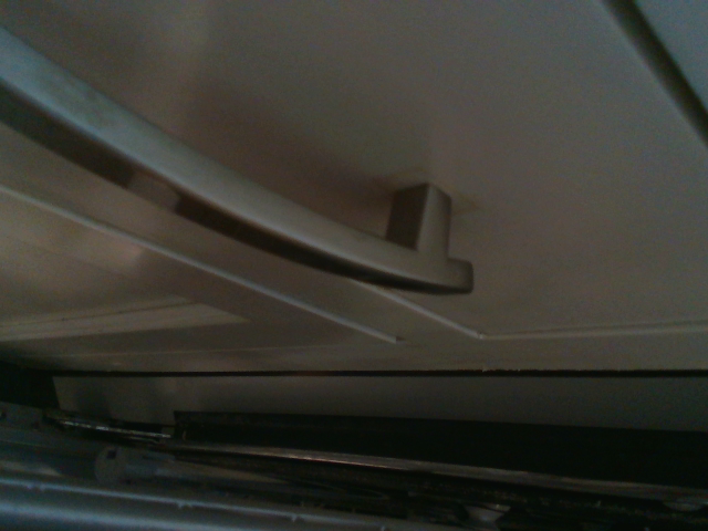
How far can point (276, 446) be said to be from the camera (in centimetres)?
48.9

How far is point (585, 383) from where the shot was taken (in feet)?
1.104

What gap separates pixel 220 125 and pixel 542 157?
0.067m

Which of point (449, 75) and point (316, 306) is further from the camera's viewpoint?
point (316, 306)

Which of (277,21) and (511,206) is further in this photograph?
(511,206)

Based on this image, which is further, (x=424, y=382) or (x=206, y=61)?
(x=424, y=382)

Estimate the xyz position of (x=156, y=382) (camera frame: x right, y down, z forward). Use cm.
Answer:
(-17.1, 10.5, 58.0)

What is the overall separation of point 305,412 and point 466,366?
172mm

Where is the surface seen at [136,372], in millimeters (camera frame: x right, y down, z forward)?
(-192, 99, 593)

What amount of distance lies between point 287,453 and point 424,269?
14.32 inches

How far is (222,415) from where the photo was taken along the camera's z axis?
0.543 metres

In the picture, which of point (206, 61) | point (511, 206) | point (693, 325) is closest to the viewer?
point (206, 61)

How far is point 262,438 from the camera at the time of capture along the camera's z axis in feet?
1.645

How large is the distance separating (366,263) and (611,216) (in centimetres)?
6.3

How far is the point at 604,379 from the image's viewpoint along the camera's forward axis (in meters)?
0.330

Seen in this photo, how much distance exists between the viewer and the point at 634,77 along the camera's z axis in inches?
4.42

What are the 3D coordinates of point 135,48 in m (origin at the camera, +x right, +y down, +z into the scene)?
(-0.039, -0.038, 0.121)

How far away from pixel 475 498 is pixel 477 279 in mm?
237

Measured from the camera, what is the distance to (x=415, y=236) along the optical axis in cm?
14.8

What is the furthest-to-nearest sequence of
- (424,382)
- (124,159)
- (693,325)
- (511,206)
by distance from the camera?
(424,382) → (693,325) → (511,206) → (124,159)

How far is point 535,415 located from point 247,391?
23.0cm

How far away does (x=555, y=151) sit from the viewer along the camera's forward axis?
13.4 centimetres

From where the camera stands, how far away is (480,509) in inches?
16.23
